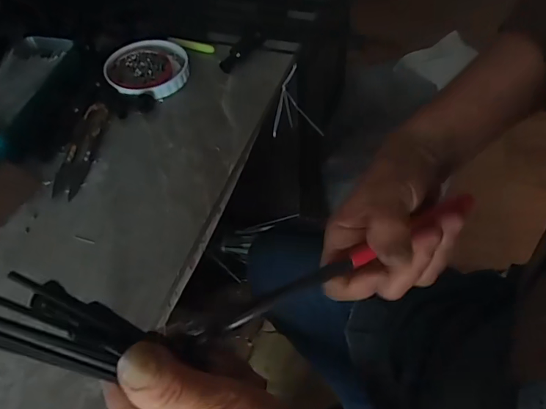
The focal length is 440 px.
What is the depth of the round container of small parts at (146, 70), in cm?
48.5
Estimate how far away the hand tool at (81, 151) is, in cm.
41.9
